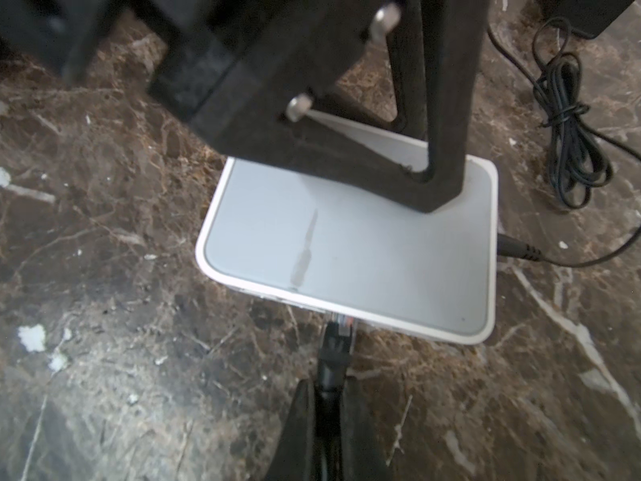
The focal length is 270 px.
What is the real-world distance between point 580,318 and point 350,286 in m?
0.113

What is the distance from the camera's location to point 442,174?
0.279ft

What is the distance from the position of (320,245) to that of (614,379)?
0.455 feet

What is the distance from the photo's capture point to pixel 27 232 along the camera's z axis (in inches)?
4.23

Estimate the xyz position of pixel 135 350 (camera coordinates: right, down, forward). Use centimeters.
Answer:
(-6.7, 3.7, 10.0)

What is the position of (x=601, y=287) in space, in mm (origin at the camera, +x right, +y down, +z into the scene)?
(133, 21, 123)

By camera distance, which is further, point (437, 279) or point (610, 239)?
point (610, 239)

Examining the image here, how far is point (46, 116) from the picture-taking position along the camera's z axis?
0.121m

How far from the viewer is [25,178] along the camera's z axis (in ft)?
0.370

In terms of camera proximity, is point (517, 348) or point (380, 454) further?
point (517, 348)

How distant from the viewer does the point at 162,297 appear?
105 millimetres

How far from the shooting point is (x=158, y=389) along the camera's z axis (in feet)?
0.318

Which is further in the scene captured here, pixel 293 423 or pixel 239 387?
pixel 239 387

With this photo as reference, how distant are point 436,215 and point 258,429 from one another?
3.77 inches

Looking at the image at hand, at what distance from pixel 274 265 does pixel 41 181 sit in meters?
0.107

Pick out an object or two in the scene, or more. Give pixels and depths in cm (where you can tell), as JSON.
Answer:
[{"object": "network switch", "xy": [338, 249], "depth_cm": 9.1}, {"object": "Ethernet plug", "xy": [341, 328]}, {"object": "barrel power plug", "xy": [517, 249], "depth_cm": 11.3}]

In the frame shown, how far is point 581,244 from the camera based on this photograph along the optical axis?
0.128 metres

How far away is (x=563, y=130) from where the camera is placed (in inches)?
5.07
